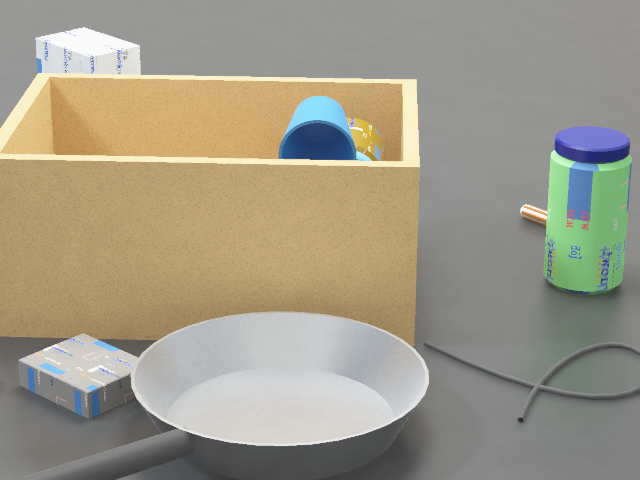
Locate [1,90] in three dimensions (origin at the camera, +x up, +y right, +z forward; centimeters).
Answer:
(19.6, -41.8, 222.7)

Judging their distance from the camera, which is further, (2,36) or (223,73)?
(2,36)

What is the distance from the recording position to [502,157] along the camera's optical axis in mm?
1993

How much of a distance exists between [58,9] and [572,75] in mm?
821

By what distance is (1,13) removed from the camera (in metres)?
2.595

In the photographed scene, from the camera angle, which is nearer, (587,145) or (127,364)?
(127,364)

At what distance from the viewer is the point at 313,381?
144.4 centimetres

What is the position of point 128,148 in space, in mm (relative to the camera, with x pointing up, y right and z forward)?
(93, -194, 1721)

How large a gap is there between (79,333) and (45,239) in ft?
0.310

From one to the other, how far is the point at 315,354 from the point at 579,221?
302 millimetres

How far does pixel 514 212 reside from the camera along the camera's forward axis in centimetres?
182.7

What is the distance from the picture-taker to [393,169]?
4.777 feet

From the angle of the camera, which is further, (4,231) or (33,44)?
(33,44)

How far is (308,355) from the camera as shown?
1468 millimetres

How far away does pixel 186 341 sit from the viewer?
1441 mm

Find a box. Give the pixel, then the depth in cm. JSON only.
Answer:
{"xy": [80, 375], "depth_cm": 140.4}

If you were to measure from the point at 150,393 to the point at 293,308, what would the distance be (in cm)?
18.7

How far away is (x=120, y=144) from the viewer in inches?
67.69

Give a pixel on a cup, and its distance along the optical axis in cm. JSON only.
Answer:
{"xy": [318, 134], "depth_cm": 160.9}
